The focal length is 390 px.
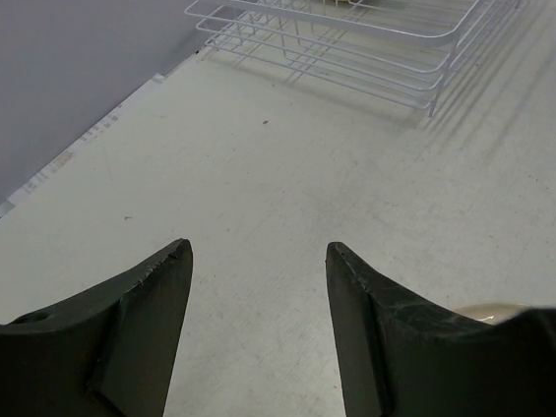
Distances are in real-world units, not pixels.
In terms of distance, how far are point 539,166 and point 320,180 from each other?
212 millimetres

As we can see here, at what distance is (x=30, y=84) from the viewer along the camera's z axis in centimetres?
50.5

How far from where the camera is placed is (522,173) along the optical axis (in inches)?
14.62

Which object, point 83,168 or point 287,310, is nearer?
point 287,310

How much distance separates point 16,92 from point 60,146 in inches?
3.83

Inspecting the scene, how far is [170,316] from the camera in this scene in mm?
119

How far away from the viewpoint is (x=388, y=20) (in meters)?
0.567

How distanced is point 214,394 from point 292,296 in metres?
0.105

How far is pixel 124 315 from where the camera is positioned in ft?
0.273

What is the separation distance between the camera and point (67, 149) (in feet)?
1.881

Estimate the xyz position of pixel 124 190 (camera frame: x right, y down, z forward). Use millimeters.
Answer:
(-193, -23, 480)

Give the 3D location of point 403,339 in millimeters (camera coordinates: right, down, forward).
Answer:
(20, 21, 62)

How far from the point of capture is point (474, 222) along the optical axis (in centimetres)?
35.3

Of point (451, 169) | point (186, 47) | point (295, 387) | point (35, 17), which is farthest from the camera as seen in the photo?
point (186, 47)

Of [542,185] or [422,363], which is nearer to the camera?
[422,363]

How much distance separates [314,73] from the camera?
0.530 m

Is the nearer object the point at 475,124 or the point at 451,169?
the point at 451,169

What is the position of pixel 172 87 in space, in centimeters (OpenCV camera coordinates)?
(-16.2, -18.7, 59.0)

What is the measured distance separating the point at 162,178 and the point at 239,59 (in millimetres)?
241

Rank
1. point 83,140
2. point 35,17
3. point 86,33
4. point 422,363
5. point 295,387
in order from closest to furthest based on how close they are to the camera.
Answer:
1. point 422,363
2. point 295,387
3. point 35,17
4. point 86,33
5. point 83,140

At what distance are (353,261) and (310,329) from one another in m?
0.229

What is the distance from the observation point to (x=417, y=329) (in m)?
0.065

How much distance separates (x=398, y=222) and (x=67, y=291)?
0.352 m
